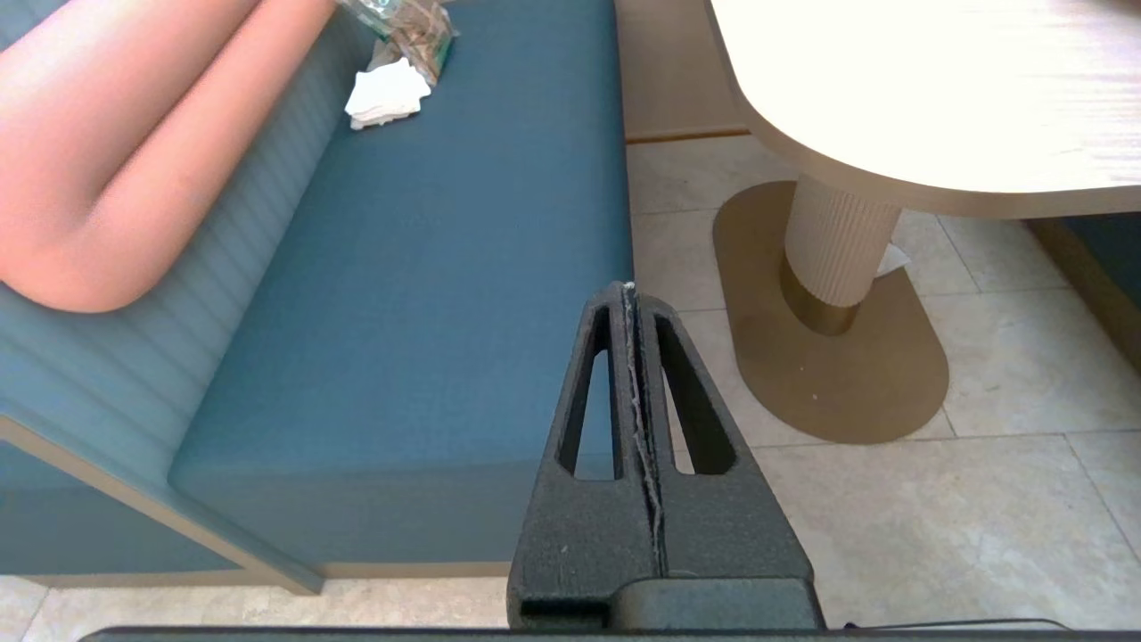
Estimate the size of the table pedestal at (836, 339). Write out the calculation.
Physical size ≈ 48.6 cm
Edges: (797, 184), (862, 443)
Apparent size = √((862 − 797)² + (443 − 184)²) = 267 px
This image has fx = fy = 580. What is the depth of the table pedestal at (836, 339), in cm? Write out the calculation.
Distance from the camera = focal length × physical size / apparent size = 580 × 48.6 / 267 = 105.6 cm
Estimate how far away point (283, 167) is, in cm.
90.5
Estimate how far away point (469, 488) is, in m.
0.64
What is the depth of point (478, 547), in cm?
80.9
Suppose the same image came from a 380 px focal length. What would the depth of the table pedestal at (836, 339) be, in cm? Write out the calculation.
Distance from the camera = focal length × physical size / apparent size = 380 × 48.6 / 267 = 69.2 cm
